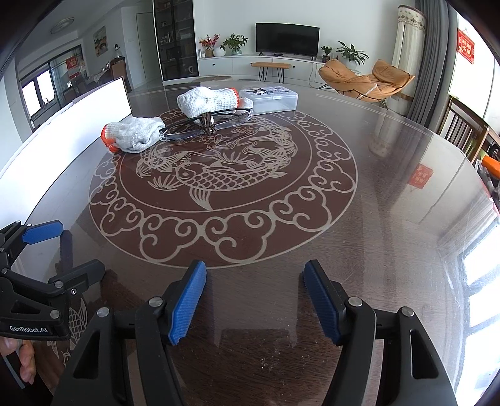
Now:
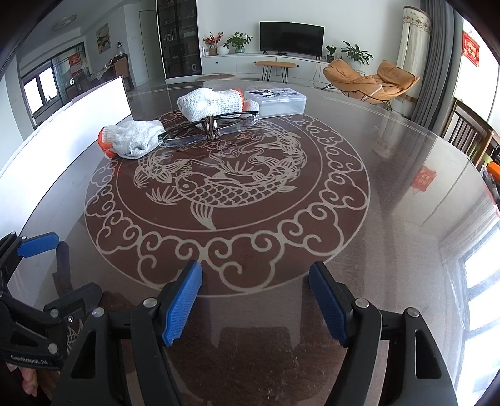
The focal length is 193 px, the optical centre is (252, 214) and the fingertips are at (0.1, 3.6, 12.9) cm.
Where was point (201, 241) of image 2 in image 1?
[199, 220]
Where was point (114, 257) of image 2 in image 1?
[117, 238]
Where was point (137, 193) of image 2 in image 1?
[140, 182]
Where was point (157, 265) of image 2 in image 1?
[158, 242]
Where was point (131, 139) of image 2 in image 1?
[134, 134]
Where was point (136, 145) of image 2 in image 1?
[139, 139]
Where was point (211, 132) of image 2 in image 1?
[208, 127]
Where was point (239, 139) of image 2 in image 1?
[234, 133]
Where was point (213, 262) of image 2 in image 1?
[210, 238]
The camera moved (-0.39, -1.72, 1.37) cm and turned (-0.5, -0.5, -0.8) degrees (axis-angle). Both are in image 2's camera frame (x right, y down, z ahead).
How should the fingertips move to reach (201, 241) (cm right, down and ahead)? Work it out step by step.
Same point in image 1: (199, 220)
Lens distortion: small
Without the rotation = (199, 220) rotated by (0.5, 0.5, 0.8) degrees = (201, 218)
Parallax in y = 218 − 241 = -23 px
Pixels from centre = 218 − 214 = 4 px
Depth = (focal length × move down − pixels from centre × move ahead) ÷ parallax = (193 × (-1.72) − 4 × 1.37) ÷ (-23) = (-331.96 − 5.48) ÷ (-23) = -337.44 ÷ (-23) = 14.7 cm
Right of the camera ≈ -4.1 cm
Down from the camera ≈ 2.1 cm
From the fingertips = (right, down, depth) − fingertips = (-4.1, 2.1, 14.7) − (0.1, 3.6, 12.9) = (-4.2, -1.5, 1.8) cm
If I closed now, would that point be between the fingertips? no
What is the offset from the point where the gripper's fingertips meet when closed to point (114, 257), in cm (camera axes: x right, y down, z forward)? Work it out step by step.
Same point in image 1: (117, 238)
Lens distortion: too large to triangulate
Estimated depth ≈ 12.9 cm
Right of the camera ≈ -11.7 cm
Down from the camera ≈ 3.6 cm
From the fingertips = (right, down, depth) − fingertips = (-11.7, 3.6, 12.9) − (0.1, 3.6, 12.9) = (-11.8, 0.0, 0.0) cm
If I closed now, would that point be between the fingertips? no
